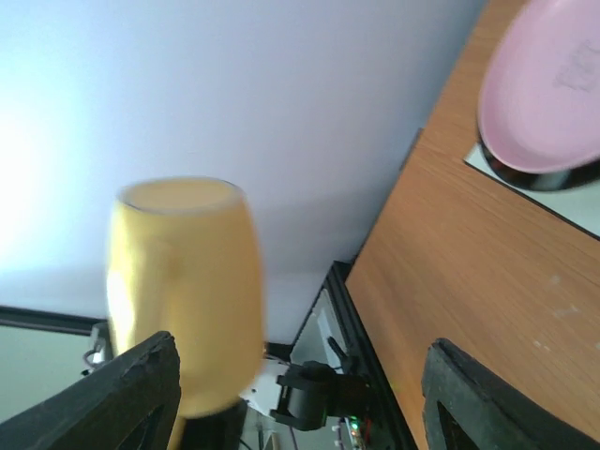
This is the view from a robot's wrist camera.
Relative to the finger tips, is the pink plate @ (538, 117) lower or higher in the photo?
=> Higher
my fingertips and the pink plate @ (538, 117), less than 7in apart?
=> No
